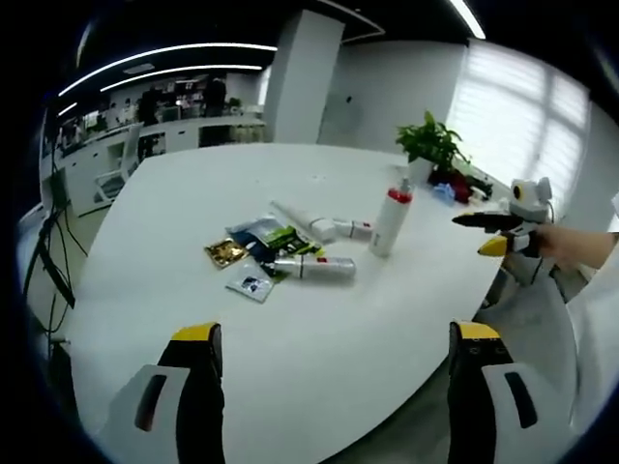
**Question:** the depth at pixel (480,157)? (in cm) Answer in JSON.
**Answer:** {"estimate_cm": 164}

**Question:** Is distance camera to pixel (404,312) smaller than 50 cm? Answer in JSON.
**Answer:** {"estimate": true}

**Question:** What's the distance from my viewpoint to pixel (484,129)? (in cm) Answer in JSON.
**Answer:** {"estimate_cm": 148}

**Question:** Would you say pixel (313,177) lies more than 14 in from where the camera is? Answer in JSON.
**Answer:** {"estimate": true}

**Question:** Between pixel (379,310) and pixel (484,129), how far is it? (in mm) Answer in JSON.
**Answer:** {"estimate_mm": 2354}

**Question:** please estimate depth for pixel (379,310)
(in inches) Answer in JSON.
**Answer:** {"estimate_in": 11}

